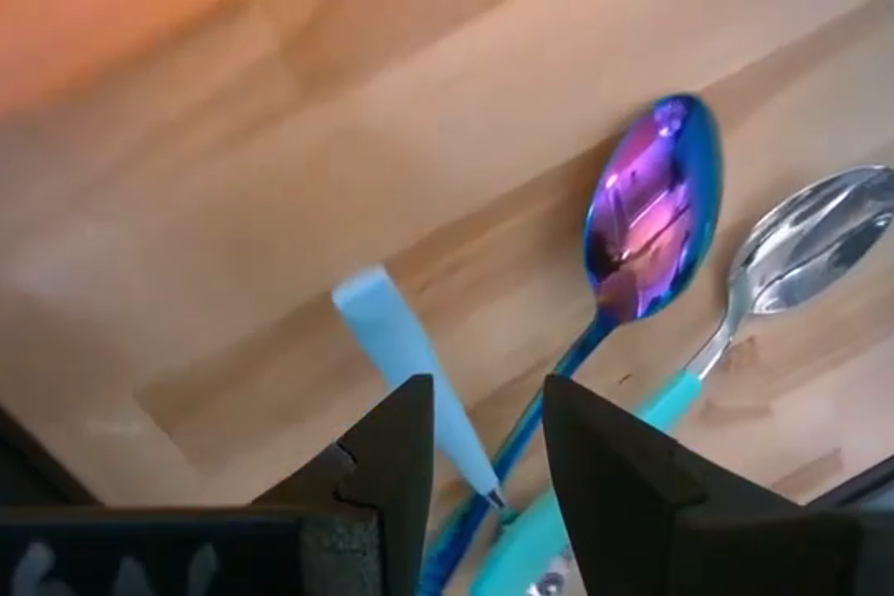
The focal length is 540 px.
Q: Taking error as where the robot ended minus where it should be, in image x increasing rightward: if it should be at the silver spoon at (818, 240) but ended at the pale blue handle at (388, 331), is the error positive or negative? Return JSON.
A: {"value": "negative"}
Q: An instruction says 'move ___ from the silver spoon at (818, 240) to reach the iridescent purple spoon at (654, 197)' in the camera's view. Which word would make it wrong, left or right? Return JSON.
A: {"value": "right"}
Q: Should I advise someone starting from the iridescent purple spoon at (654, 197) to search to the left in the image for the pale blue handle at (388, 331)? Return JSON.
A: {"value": "yes"}
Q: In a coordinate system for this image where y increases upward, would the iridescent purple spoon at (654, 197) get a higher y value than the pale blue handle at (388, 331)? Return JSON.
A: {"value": "yes"}
